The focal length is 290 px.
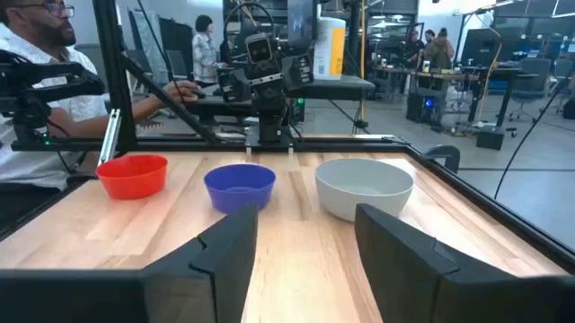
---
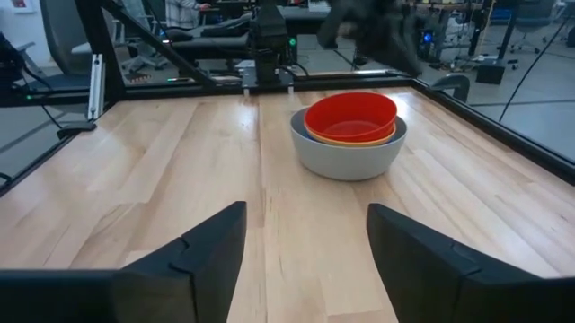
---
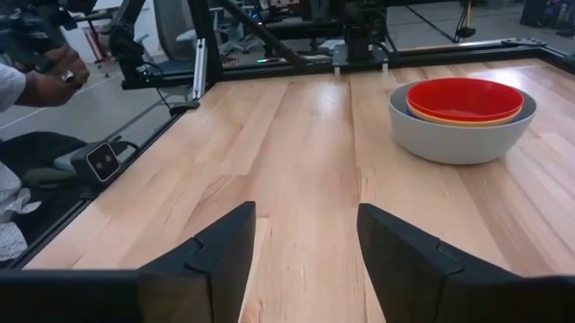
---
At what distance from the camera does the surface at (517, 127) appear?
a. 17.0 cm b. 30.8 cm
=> b
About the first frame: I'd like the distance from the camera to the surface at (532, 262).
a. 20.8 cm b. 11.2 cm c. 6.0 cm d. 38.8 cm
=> d
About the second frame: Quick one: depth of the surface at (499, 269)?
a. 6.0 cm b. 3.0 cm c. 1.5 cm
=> a
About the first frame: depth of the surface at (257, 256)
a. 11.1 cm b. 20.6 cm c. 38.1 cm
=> c
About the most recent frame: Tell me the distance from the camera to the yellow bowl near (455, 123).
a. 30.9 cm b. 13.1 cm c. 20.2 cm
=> a
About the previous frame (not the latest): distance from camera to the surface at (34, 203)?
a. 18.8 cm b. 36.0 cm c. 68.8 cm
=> b
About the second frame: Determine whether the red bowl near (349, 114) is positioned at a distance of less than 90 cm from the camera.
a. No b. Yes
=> b
